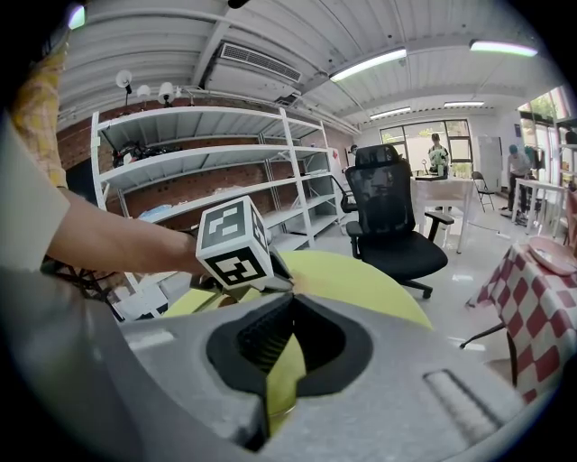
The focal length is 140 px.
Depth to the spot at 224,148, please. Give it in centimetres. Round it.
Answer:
107 centimetres
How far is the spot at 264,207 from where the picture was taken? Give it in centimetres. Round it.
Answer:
219 centimetres
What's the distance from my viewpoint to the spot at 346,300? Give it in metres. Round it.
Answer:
0.23 metres
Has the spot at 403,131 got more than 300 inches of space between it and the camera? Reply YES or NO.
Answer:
NO
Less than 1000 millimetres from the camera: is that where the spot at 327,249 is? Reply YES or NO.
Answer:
NO
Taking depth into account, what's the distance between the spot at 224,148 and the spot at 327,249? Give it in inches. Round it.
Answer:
68 inches
